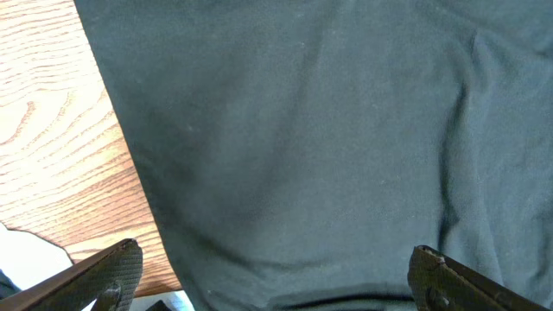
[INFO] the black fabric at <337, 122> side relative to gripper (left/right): right
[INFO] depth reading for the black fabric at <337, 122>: 25.9 cm
